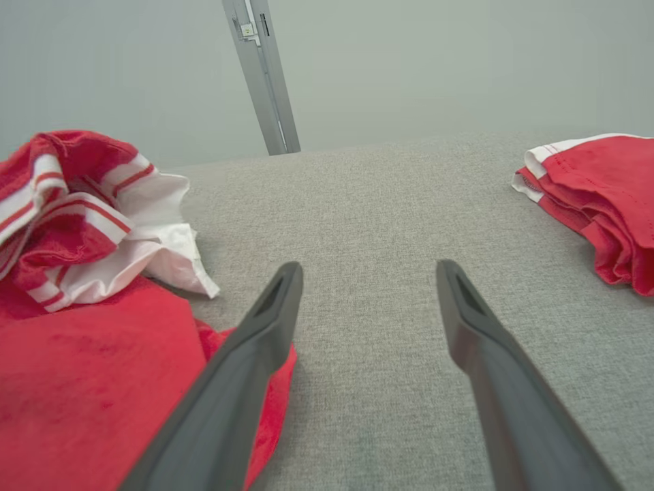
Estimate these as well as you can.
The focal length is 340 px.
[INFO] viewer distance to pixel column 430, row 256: 9.0 in.
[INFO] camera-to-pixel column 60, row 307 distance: 7.7 in.
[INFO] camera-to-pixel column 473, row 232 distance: 9.4 in.
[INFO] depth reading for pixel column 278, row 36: 24.4 in.
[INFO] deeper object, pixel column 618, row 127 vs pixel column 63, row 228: Pixel column 618, row 127.
